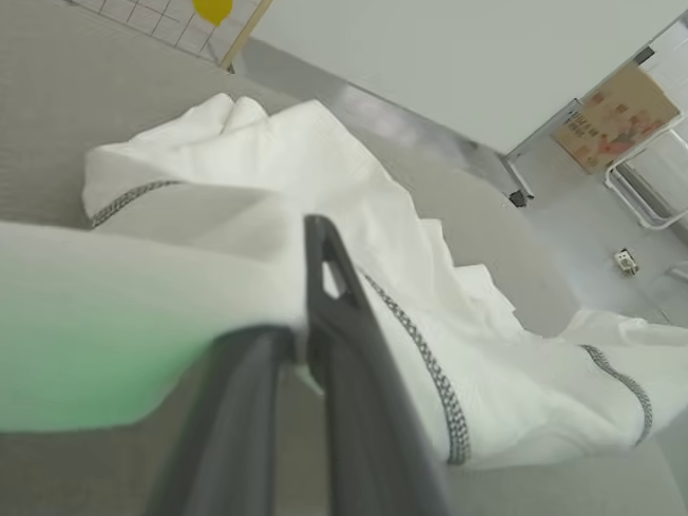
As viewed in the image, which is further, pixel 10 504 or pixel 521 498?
pixel 521 498

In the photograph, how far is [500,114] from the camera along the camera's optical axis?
1.652 meters

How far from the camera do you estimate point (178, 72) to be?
1.300 ft

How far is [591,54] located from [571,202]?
0.924 metres

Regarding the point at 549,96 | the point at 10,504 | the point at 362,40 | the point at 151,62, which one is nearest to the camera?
the point at 10,504

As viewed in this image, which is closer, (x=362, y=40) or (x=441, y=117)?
(x=362, y=40)

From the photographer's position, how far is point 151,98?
354 millimetres

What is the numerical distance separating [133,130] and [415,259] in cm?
22.9

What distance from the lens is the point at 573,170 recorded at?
269.7 cm

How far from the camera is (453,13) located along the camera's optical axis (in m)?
1.250

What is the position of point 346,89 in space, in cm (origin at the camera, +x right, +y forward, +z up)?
(1.0, 140.0, 47.2)

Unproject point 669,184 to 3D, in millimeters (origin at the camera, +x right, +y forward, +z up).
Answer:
(1859, 3114, 433)

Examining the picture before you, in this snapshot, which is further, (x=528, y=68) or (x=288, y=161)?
(x=528, y=68)

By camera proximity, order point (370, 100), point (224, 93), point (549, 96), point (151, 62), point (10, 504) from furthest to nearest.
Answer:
point (549, 96), point (370, 100), point (224, 93), point (151, 62), point (10, 504)

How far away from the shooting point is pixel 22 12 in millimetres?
317

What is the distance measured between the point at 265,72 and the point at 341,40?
0.670ft

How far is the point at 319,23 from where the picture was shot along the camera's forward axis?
1157 mm

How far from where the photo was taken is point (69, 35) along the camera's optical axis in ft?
1.096

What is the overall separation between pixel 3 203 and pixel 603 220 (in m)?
2.648

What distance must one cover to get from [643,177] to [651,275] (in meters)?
0.973

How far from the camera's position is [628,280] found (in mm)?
2211

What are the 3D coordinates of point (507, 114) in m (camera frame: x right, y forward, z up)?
(0.517, 1.661, 0.460)

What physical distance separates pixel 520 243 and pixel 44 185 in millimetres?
583
